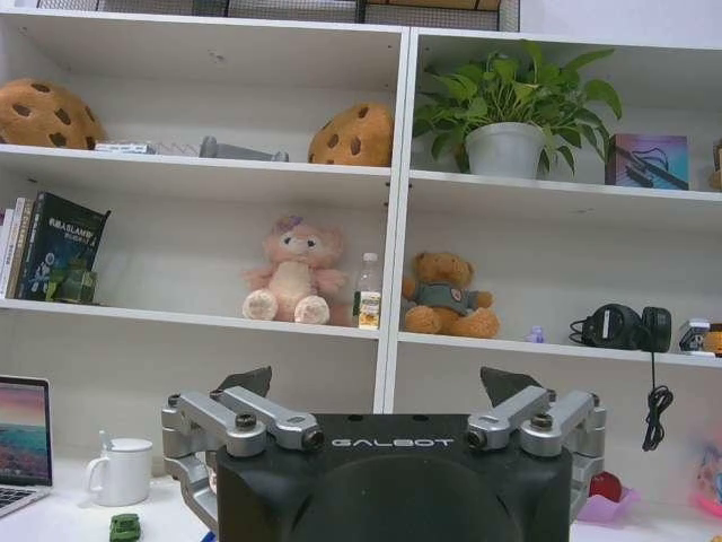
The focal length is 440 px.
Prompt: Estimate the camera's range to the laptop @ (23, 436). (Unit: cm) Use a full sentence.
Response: The z-distance from the camera to the laptop @ (23, 436) is 77 cm.

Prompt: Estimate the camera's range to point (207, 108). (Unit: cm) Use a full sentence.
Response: The z-distance from the camera to point (207, 108) is 123 cm.

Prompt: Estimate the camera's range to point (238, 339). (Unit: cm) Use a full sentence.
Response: The z-distance from the camera to point (238, 339) is 113 cm.

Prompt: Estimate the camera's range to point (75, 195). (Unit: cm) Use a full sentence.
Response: The z-distance from the camera to point (75, 195) is 120 cm.

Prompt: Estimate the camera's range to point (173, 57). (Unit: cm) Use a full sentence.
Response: The z-distance from the camera to point (173, 57) is 114 cm.

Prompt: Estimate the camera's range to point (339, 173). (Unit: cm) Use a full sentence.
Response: The z-distance from the camera to point (339, 173) is 94 cm.

